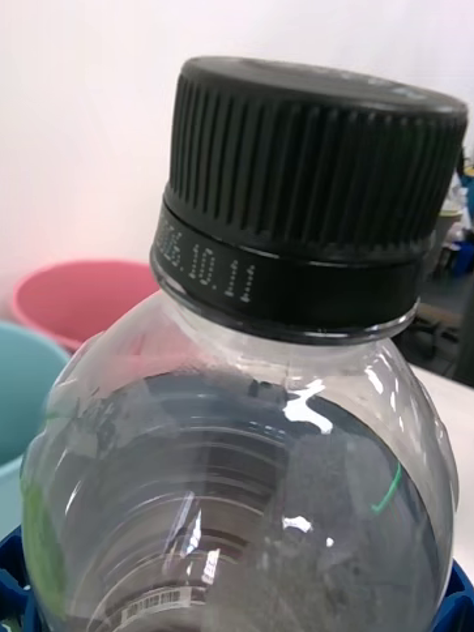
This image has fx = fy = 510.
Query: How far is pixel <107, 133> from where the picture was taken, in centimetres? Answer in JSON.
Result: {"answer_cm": 49.3}
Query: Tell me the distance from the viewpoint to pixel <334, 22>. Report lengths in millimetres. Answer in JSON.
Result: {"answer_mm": 840}
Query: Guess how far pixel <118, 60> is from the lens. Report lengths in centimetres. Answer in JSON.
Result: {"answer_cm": 47.5}
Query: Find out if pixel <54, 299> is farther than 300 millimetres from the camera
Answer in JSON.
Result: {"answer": true}
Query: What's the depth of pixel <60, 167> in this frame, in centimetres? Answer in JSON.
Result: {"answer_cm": 45.7}
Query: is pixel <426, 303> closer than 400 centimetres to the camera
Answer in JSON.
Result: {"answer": true}
